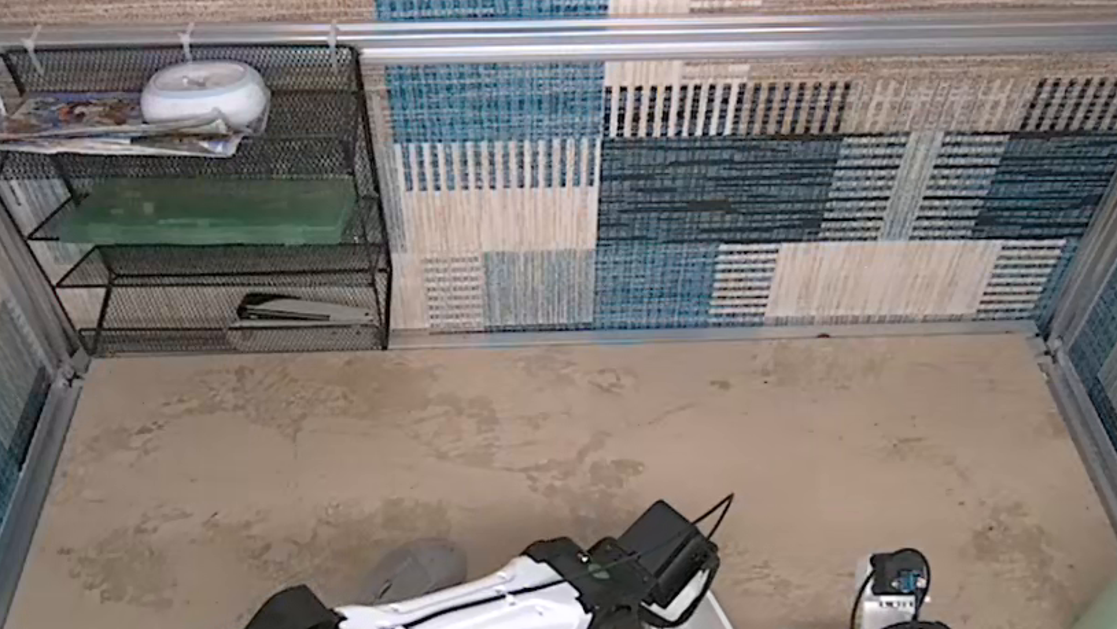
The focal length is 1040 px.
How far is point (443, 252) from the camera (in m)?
1.173
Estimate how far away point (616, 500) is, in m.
1.085
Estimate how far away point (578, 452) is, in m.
1.125
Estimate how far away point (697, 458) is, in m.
1.123
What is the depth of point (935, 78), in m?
1.025
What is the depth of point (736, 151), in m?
1.085
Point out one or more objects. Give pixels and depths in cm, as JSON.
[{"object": "green sheet on shelf", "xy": [99, 212], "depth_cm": 101.3}, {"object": "magazine on shelf", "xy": [93, 118], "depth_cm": 93.6}, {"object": "black wire shelf rack", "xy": [227, 195], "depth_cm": 112.2}, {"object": "white round device on shelf", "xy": [187, 95], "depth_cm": 90.8}, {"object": "black stapler on shelf", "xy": [254, 302], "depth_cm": 112.3}]
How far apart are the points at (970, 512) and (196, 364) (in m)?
0.871
